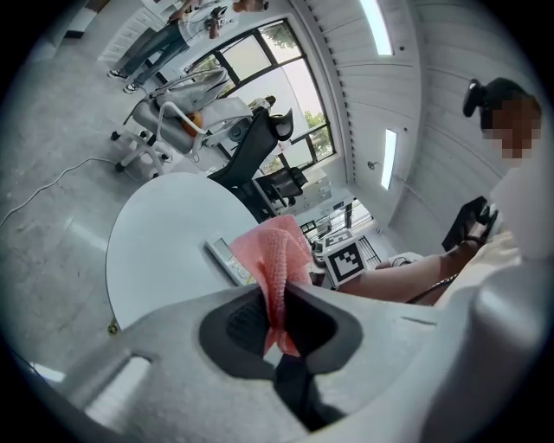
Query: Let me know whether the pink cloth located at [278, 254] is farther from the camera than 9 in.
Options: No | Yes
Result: No
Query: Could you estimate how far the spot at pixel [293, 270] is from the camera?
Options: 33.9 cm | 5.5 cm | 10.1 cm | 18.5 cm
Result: 10.1 cm
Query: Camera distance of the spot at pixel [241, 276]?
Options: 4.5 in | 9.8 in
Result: 9.8 in
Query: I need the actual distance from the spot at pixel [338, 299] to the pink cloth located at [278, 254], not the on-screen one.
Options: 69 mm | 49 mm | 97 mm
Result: 49 mm
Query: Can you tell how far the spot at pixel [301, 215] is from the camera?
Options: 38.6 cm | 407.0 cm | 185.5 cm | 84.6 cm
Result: 407.0 cm
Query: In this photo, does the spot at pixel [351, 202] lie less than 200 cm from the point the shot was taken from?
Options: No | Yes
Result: No
